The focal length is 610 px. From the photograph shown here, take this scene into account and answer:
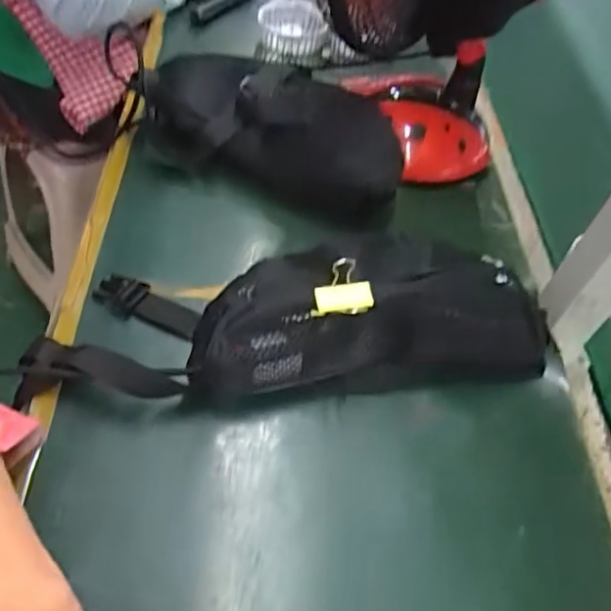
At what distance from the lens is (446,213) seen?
2.009 feet

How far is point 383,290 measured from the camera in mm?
443

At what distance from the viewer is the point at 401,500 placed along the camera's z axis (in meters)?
0.41

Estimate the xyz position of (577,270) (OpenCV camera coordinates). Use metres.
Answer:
(0.207, -0.026, 0.479)

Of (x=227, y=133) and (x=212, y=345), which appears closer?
(x=212, y=345)

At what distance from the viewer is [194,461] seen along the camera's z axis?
41.6cm

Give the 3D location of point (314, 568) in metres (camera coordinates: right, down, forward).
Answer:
(0.005, 0.163, 0.376)

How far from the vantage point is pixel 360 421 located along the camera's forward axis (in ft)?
1.46

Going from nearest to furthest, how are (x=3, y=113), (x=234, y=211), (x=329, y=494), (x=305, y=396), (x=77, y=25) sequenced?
1. (x=329, y=494)
2. (x=305, y=396)
3. (x=234, y=211)
4. (x=77, y=25)
5. (x=3, y=113)

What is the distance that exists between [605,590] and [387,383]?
19.2cm

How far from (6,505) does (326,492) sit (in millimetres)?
195

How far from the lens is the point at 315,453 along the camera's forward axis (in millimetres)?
425

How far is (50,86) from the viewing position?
2.901ft

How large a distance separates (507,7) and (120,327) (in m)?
0.44

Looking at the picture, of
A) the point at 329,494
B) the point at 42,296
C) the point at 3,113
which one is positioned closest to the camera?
the point at 329,494

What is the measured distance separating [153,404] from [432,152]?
1.316ft

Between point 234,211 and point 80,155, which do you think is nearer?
point 234,211

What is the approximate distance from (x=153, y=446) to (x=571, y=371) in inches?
13.14

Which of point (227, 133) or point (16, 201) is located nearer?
point (227, 133)

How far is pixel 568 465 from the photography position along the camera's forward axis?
45.2 cm

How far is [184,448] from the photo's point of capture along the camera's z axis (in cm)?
42.4

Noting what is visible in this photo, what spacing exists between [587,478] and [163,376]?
12.27 inches

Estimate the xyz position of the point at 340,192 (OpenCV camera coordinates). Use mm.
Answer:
(31, -105, 573)
